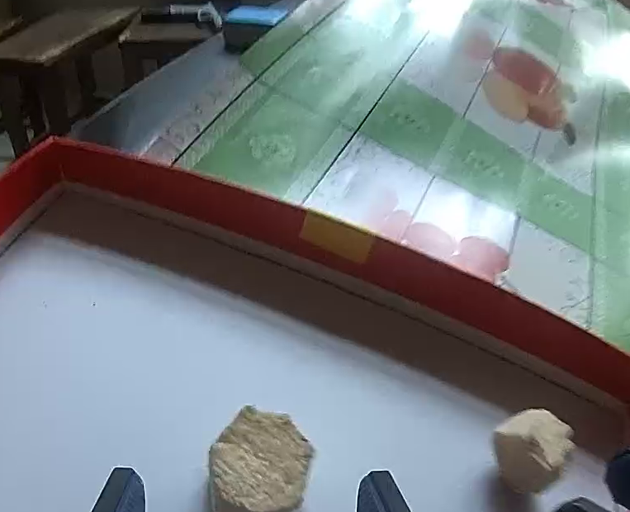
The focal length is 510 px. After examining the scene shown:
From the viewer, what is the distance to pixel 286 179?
0.775 feet

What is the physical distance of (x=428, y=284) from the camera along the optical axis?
174mm

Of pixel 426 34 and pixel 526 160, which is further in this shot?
pixel 426 34

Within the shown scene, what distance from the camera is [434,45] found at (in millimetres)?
324

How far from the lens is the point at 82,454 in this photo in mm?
128

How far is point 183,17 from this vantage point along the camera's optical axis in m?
1.13

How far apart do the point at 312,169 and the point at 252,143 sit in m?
0.03

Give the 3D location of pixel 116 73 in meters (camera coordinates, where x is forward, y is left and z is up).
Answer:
(1.493, 0.611, 0.617)

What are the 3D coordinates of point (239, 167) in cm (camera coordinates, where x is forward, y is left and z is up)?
(23.4, 3.4, 4.2)

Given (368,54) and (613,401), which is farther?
(368,54)

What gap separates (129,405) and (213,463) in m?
0.04

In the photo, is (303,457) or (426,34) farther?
(426,34)

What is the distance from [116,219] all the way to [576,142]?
0.29m

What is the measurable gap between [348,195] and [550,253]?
0.344 feet

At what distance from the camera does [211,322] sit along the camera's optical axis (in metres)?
0.17

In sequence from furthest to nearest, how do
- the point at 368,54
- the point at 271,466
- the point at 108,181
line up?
the point at 368,54, the point at 108,181, the point at 271,466

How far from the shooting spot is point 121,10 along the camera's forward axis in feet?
3.96

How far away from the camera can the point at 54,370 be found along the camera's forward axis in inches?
5.72

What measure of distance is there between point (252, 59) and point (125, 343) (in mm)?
182

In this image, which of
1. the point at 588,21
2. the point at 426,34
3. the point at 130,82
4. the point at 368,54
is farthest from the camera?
the point at 130,82

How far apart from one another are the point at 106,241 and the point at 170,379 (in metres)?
0.07

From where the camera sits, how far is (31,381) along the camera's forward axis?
14.1cm

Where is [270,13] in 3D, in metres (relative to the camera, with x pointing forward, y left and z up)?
(0.341, 0.026, 0.178)
